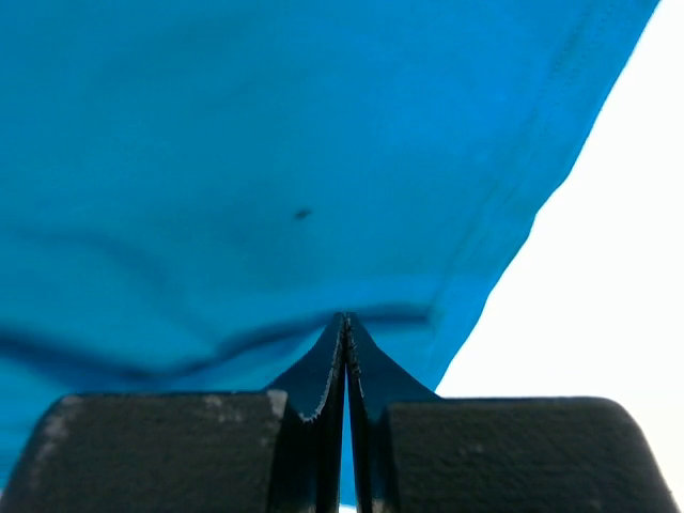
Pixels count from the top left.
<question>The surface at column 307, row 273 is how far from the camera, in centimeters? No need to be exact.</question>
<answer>~17 cm</answer>
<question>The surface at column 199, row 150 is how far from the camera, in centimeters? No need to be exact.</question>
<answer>~14 cm</answer>
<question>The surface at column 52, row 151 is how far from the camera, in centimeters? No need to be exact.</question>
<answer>~14 cm</answer>
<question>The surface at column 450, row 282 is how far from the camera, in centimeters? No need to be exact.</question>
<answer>~18 cm</answer>
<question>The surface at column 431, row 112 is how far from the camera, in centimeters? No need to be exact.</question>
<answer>~14 cm</answer>
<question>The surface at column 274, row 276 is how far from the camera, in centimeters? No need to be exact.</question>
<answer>~17 cm</answer>
